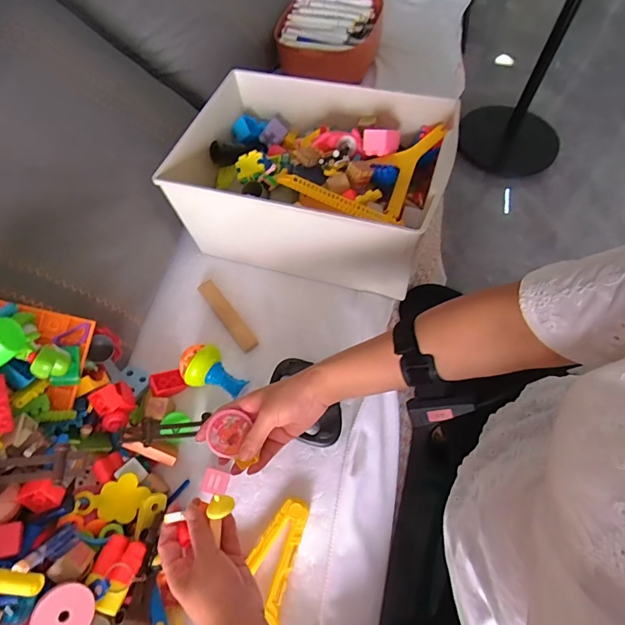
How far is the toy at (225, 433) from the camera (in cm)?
48.6
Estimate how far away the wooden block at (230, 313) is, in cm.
68.9
